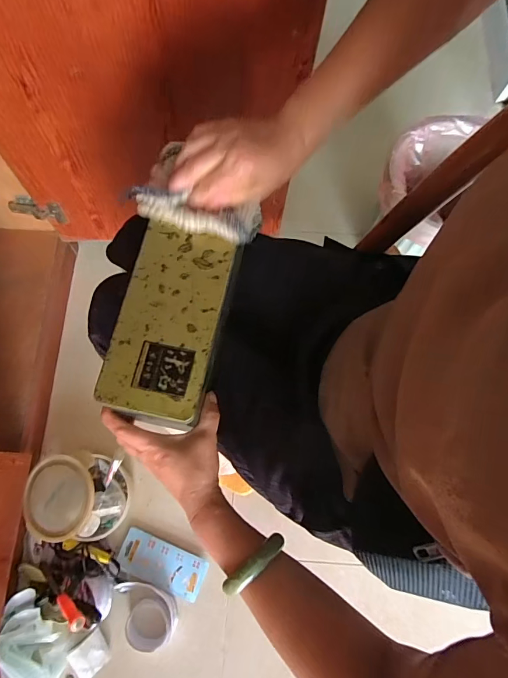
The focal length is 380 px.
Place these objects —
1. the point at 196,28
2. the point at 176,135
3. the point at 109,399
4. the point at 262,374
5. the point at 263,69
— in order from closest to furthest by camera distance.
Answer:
the point at 109,399
the point at 262,374
the point at 196,28
the point at 263,69
the point at 176,135

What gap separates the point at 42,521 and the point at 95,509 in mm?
99

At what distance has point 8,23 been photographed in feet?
1.58

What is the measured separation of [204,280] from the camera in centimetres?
37.6

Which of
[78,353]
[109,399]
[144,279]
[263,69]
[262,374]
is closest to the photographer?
[109,399]

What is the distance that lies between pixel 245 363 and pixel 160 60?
42.8 cm

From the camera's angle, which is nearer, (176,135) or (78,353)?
(176,135)

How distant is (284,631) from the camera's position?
0.907 ft

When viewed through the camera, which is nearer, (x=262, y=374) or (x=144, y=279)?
(x=144, y=279)

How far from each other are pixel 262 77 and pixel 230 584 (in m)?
0.64

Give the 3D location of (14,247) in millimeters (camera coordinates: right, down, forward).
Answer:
(-583, -215, 896)

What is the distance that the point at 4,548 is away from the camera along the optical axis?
2.103 feet

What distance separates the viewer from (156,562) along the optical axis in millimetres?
726

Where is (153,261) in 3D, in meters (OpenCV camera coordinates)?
(-0.104, -0.074, 0.382)

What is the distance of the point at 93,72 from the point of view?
54.9 centimetres

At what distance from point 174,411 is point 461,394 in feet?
0.73

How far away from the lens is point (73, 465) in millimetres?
731

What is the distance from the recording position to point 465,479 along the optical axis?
18.1cm

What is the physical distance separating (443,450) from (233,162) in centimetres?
29.0

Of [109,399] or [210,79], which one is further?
[210,79]

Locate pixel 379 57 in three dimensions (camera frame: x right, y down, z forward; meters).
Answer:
(0.101, -0.230, 0.351)

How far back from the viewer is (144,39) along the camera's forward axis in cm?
51.8

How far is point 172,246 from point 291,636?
360 millimetres
